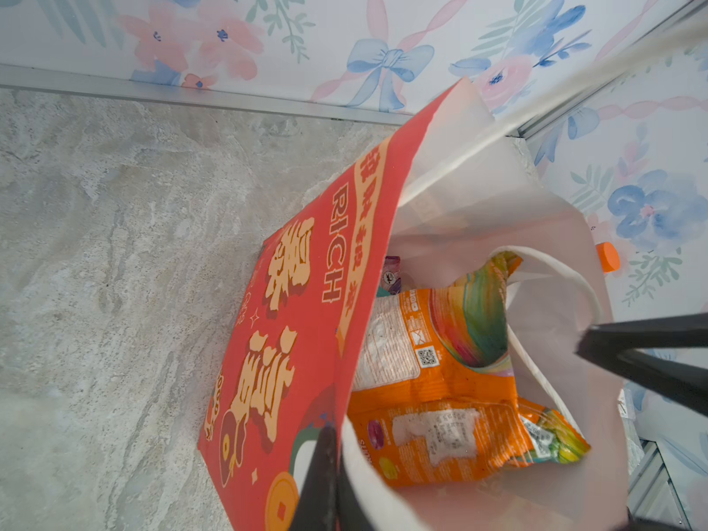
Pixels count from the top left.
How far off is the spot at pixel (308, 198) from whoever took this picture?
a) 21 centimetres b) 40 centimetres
b
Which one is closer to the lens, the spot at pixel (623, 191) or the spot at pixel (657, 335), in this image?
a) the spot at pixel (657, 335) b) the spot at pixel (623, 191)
a
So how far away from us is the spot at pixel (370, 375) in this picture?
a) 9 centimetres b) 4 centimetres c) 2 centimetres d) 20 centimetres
d
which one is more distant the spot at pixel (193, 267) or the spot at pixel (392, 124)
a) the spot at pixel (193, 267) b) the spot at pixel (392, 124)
b
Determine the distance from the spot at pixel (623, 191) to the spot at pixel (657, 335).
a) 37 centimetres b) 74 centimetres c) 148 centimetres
b
